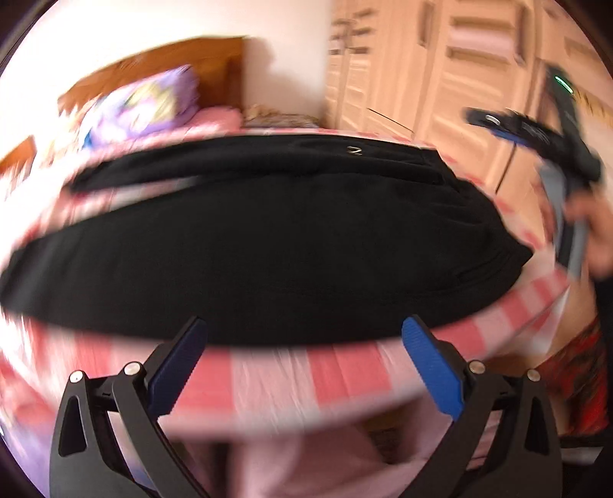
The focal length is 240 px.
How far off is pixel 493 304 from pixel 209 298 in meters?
0.295

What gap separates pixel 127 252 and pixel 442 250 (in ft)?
1.194

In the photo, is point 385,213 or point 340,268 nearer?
point 340,268

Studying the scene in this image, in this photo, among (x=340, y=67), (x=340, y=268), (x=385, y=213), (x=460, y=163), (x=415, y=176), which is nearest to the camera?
(x=340, y=268)

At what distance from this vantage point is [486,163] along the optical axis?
17.37 inches

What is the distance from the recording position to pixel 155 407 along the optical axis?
0.054 meters

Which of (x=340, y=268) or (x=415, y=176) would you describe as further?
(x=415, y=176)

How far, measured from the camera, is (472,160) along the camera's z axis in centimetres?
48.7

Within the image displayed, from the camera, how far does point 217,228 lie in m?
0.250

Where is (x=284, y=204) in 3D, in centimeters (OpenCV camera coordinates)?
(-2.5, -5.9, 28.5)

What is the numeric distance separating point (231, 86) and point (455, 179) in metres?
1.623

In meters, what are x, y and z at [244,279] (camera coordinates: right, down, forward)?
(-0.054, 0.023, 0.206)

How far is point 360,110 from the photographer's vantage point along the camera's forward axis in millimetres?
1068

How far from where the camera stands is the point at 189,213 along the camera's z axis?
267mm

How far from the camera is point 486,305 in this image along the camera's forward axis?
19.6cm

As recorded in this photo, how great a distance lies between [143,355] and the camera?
15.3 cm

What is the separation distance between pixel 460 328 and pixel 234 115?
1.552 metres
